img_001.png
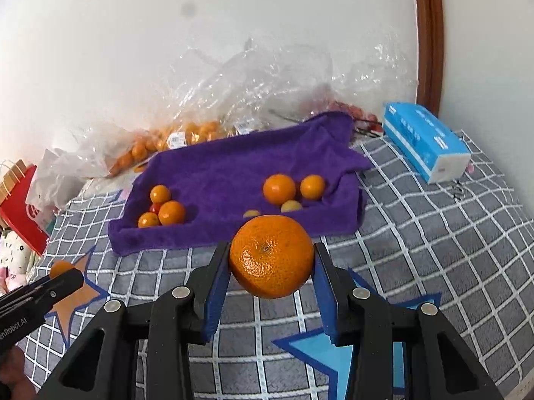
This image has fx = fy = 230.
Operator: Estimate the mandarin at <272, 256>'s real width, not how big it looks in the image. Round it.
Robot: Maybe 0.04 meters.
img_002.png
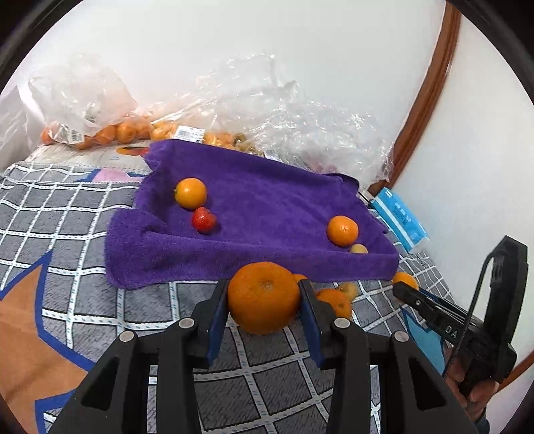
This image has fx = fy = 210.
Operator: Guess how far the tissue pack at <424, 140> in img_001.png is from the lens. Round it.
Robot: About 0.28 meters.
